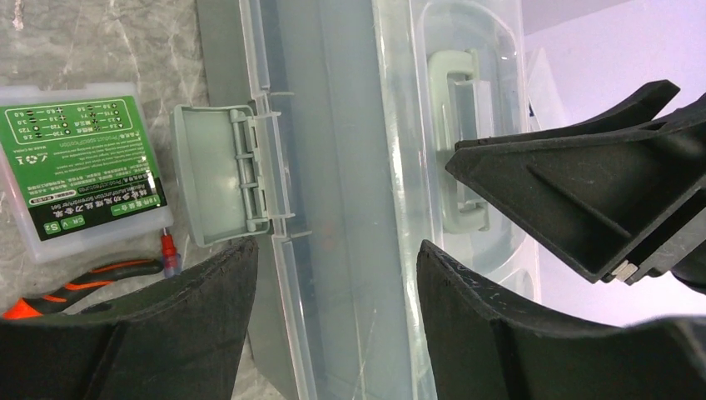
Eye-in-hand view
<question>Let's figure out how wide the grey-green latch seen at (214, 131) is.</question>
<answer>0.050 m</answer>
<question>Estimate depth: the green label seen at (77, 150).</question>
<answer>0.227 m</answer>
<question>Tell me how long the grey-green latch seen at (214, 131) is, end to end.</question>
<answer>0.084 m</answer>
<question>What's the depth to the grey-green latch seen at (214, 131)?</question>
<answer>0.227 m</answer>
